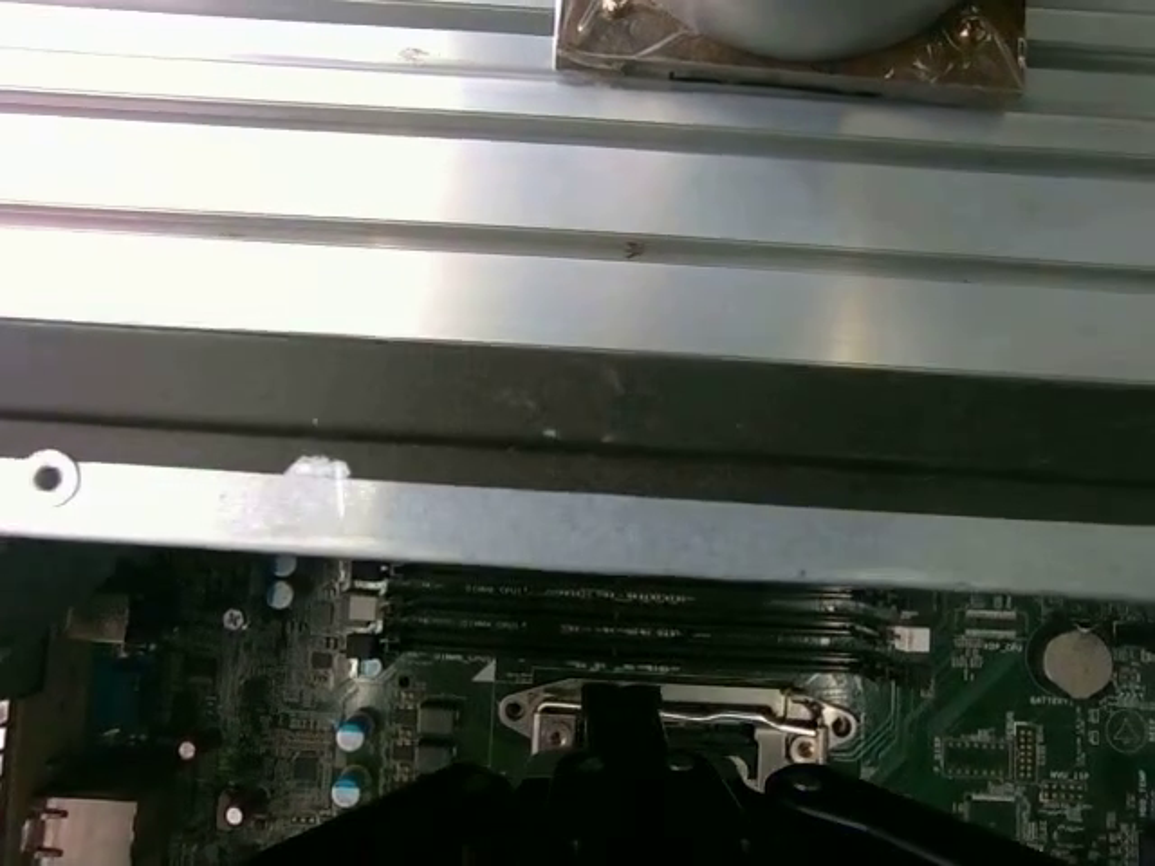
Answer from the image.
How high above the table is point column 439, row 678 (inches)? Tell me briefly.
It's 1.0 inches up.

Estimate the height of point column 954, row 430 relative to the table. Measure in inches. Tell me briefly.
Its height is 6.9 inches.

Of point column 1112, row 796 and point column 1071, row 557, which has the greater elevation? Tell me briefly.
Point column 1071, row 557 is higher.

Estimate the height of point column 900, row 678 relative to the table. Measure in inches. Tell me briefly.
Its height is 1.0 inches.

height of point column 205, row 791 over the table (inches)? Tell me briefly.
It's 1.0 inches up.

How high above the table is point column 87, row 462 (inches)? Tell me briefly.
Its height is 6.8 inches.

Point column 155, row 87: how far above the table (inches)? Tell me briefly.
Its height is 0.0 inches.

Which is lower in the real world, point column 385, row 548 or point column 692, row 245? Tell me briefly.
Point column 692, row 245 is lower.

